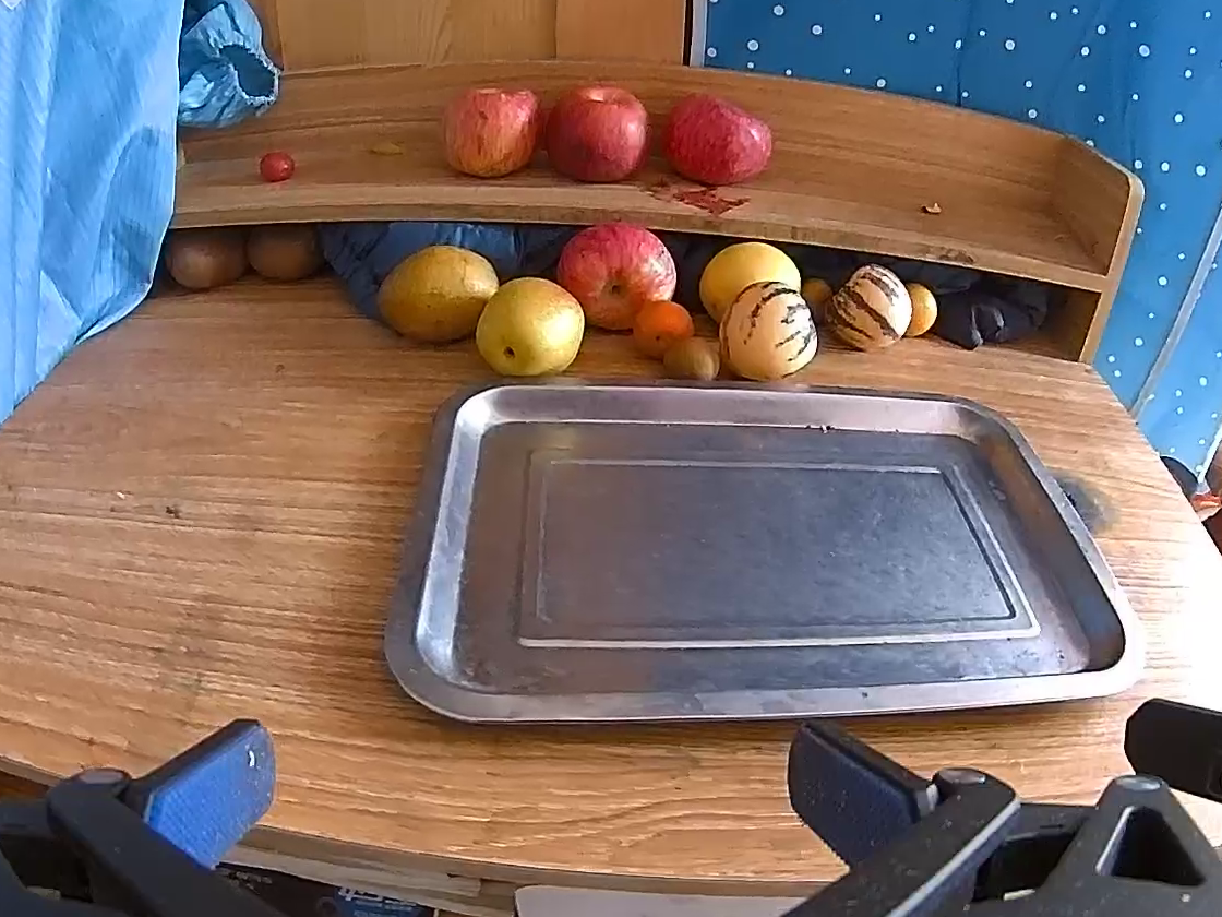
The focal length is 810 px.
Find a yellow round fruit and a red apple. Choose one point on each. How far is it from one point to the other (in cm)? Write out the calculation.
Yellow round fruit: pixel (436, 295), depth: about 42.9 cm
Red apple: pixel (619, 270), depth: about 42.9 cm
Difference across the image: about 10.1 cm
Depth difference = 42.9 - 42.9 = 0.0 cm
Straight-line distance = sqrt(difference across the image^2 + depth difference^2) = sqrt(10.1^2 + 0.0^2) = 10.1 cm
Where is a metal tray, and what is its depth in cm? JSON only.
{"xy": [631, 550], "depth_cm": 33.1}
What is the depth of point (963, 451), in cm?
38.0
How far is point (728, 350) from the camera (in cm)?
41.2
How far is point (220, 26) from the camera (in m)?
0.44
